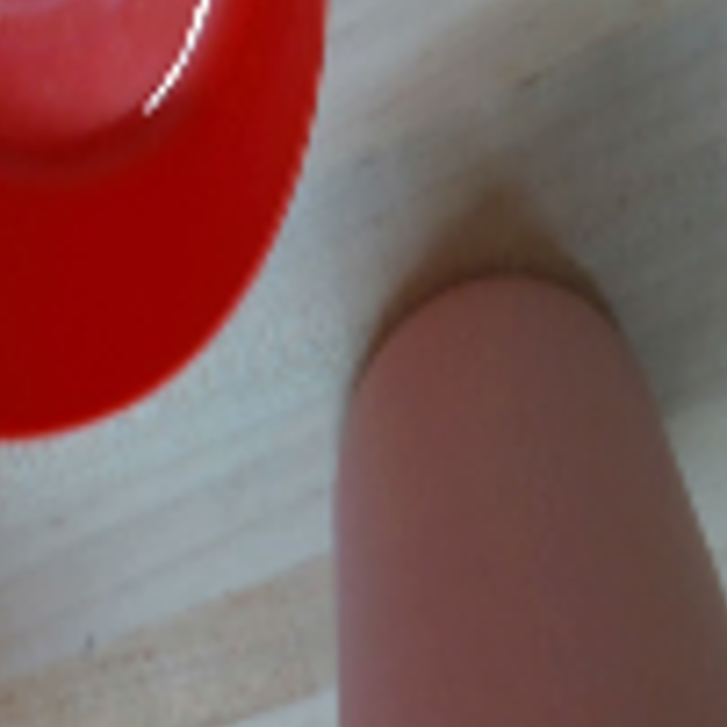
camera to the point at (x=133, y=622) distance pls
In camera coordinates, the point at (x=133, y=622) has a depth of 22.2 centimeters.
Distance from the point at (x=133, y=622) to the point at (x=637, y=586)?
The direct distance between the point at (x=637, y=586) and the point at (x=133, y=622) works out to 13.3 centimeters.
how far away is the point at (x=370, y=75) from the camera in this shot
From the viewpoint of this photo, the point at (x=370, y=75) is 17.2 centimeters away.
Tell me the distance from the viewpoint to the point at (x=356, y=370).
The range from the camera to the point at (x=356, y=370) is 19.6 centimeters.
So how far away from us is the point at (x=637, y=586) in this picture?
From where the picture was taken, the point at (x=637, y=586) is about 13.8 centimeters away.
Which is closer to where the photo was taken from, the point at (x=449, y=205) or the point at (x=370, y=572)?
Of the point at (x=370, y=572) and the point at (x=449, y=205), the one nearer the lens is the point at (x=370, y=572).
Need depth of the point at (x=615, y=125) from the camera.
The point at (x=615, y=125) lies at roughly 17.9 centimeters from the camera.
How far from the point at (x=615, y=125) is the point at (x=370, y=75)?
Measured in 3D, the distance from the point at (x=370, y=75) to the point at (x=615, y=125) is 5.0 centimeters.
